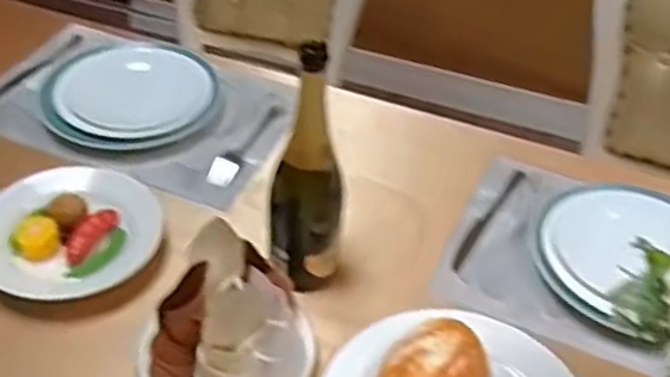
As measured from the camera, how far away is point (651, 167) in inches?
65.82

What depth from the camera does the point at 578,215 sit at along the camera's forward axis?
109.5cm

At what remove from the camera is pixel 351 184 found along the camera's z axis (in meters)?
1.192

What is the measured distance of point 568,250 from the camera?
3.475 feet

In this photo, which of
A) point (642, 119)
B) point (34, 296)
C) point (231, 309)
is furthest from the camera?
point (642, 119)

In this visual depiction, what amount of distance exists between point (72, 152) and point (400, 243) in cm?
50.5

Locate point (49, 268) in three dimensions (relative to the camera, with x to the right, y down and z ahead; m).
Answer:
(-0.343, 0.095, 1.012)

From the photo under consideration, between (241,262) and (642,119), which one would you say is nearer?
(241,262)

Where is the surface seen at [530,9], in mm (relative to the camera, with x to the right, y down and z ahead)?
(373, -343, 1608)

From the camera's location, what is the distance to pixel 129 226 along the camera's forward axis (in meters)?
1.063

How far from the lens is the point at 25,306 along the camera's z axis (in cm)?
98.7

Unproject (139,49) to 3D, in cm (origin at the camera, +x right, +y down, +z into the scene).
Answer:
(-29.6, -21.0, 126.4)

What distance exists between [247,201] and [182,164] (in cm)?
14.2

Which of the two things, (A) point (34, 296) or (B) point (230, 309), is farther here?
(A) point (34, 296)

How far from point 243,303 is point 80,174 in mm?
324

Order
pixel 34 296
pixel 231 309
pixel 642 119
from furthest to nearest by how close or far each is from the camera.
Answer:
pixel 642 119 > pixel 34 296 > pixel 231 309

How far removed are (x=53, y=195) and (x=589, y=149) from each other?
1065 mm

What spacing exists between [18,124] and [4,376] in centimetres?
44.6

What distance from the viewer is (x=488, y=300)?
1035 millimetres

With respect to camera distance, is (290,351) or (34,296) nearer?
(290,351)

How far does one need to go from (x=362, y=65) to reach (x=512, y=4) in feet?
1.273

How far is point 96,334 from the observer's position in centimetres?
96.9

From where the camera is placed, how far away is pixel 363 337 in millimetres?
947
